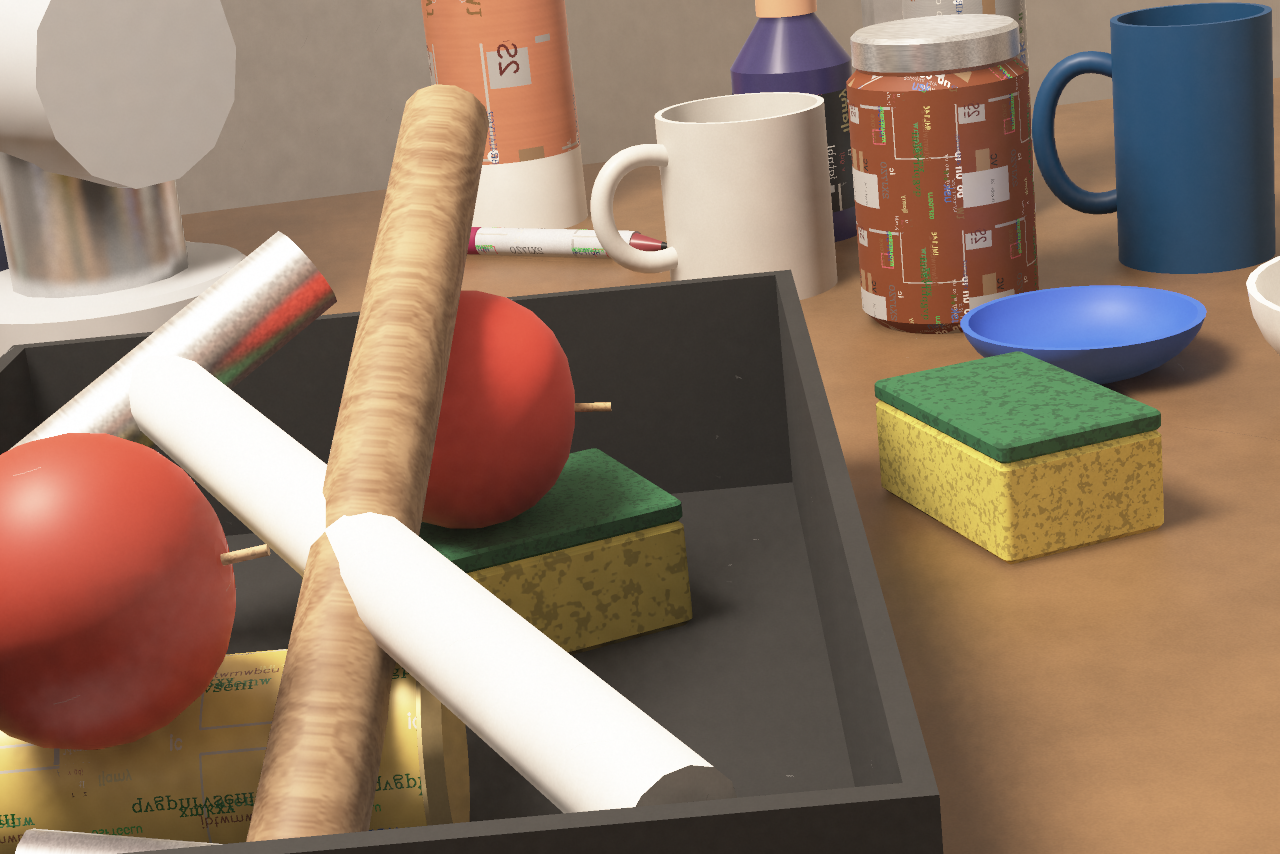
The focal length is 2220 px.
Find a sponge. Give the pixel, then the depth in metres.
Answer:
(1021,455), 0.654 metres

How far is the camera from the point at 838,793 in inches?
14.66

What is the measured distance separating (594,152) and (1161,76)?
3.572 metres

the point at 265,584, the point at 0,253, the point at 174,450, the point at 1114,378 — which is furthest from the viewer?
the point at 0,253

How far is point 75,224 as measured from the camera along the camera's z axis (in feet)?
3.206

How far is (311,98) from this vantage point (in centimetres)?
439.2

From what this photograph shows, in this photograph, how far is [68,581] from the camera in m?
0.441

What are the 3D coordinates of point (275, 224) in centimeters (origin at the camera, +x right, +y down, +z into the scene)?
(-21.1, -11.7, 128.1)

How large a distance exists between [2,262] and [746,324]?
1.797 ft

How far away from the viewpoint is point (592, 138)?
14.682ft

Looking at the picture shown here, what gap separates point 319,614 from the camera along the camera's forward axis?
49.2cm

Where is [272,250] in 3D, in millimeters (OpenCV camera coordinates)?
(-105, -50, 634)

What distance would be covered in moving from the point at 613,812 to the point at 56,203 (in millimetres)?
671

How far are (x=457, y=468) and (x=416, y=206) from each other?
71 mm

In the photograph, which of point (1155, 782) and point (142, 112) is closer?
point (1155, 782)

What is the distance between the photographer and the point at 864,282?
0.933 m

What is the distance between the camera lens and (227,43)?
3.252ft

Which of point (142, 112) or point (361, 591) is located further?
point (142, 112)
